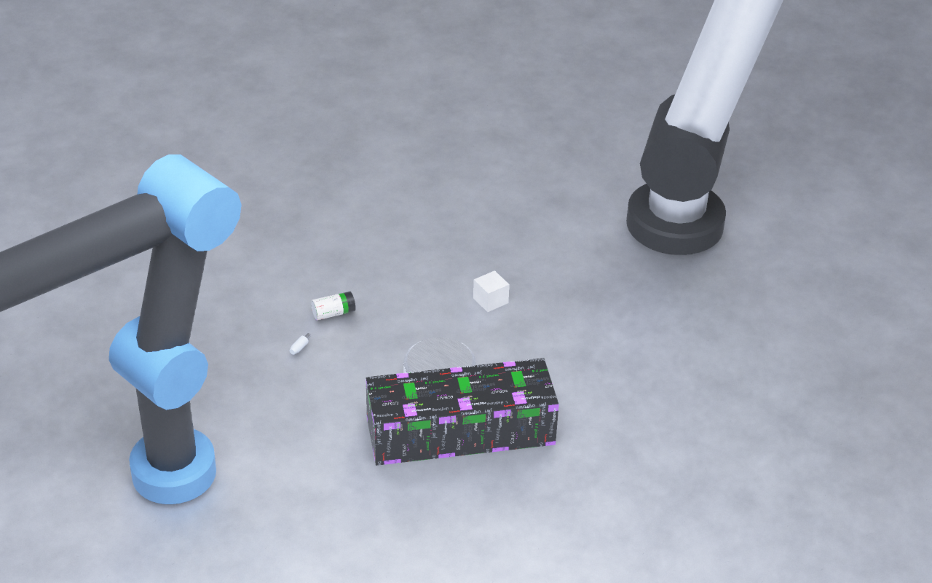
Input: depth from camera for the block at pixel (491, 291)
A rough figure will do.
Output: 6 ft
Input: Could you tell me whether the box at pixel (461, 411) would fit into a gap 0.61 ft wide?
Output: yes
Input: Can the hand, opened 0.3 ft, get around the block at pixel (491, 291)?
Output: yes
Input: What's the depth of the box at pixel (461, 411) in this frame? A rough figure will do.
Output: 6 ft
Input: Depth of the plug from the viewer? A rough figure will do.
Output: 6 ft
